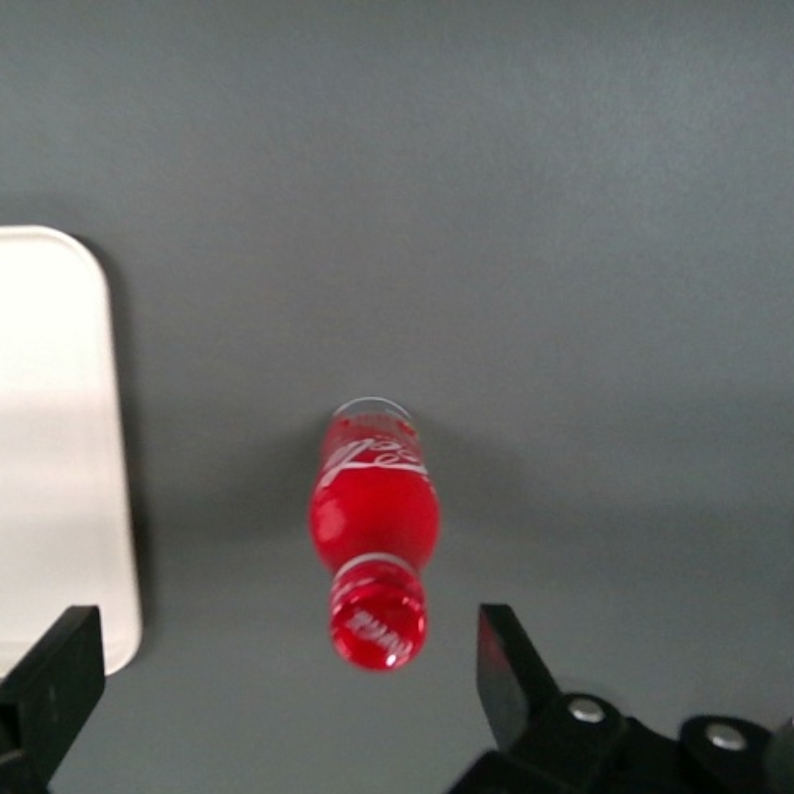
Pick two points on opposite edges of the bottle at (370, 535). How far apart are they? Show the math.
Actual size ≈ 4.9 cm
Endpoints: (310, 535), (439, 535)
Apparent size = 439 − 310 = 129 px
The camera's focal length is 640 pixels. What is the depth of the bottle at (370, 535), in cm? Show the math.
Distance from the camera = focal length × actual size ÷ apparent size = 640 × 4.9 ÷ 129 = 24.3 cm
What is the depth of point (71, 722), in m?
0.12
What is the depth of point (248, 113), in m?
0.33
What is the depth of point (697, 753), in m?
0.09
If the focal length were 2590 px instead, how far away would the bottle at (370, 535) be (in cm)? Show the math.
Distance from the camera = focal length × actual size ÷ apparent size = 2590 × 4.9 ÷ 129 = 98.4 cm
